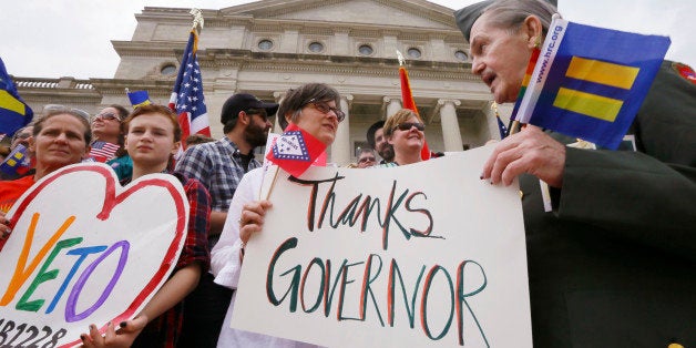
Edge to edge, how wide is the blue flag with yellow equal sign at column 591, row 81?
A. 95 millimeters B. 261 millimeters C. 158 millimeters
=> B
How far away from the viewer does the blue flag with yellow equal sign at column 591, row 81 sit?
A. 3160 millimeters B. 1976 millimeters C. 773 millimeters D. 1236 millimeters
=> C
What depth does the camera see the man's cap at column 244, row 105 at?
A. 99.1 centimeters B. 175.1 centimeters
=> B
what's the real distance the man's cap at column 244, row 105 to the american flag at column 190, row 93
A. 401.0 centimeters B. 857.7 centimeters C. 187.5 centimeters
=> C
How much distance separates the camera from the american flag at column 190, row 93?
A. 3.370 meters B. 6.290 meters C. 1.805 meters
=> A
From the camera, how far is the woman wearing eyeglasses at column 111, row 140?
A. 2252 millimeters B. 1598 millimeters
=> A
